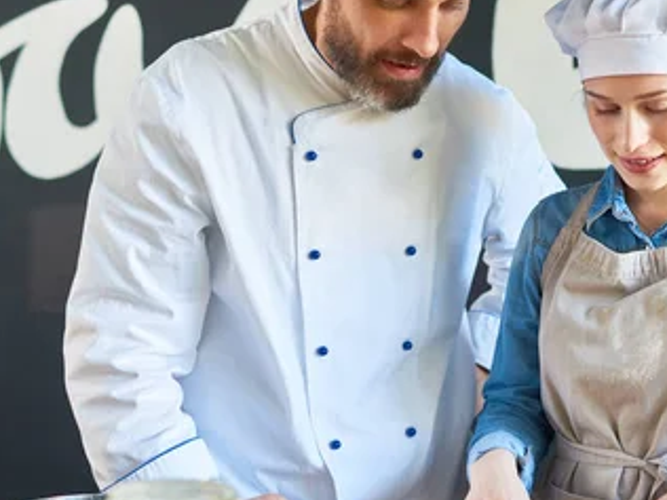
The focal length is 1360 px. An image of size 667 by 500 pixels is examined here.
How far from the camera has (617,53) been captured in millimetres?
1755

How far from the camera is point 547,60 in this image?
122 inches

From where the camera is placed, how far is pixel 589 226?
188 cm

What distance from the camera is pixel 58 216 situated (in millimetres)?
3567

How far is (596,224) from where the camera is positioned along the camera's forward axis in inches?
74.0

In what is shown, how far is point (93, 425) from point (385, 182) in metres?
0.55

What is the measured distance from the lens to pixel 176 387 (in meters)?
1.97

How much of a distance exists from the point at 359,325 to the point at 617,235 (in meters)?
0.41

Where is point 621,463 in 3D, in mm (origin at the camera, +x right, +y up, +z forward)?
(378, -280, 1766)

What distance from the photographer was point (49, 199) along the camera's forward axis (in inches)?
140

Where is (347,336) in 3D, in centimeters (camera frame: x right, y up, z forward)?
(2, -13, 202)

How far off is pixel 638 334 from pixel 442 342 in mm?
398

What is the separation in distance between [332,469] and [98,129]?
1.73 m

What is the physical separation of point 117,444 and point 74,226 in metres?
1.73

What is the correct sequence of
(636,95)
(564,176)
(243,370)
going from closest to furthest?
1. (636,95)
2. (243,370)
3. (564,176)

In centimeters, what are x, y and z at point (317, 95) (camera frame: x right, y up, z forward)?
(-2, 23, 206)

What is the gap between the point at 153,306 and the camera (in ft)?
6.50

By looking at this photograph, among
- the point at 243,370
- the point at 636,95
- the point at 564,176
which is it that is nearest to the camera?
the point at 636,95

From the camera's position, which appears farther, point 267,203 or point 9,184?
point 9,184

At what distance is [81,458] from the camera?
3.55 meters

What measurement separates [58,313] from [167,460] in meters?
1.78

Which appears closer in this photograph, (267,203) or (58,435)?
(267,203)
